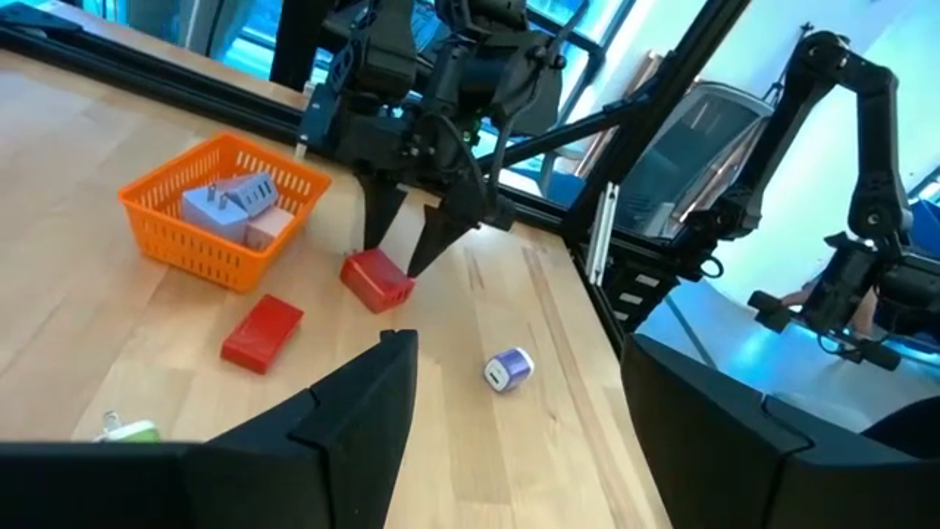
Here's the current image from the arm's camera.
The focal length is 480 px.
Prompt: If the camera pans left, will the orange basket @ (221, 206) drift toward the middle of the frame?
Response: yes

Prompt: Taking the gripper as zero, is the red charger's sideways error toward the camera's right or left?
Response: left

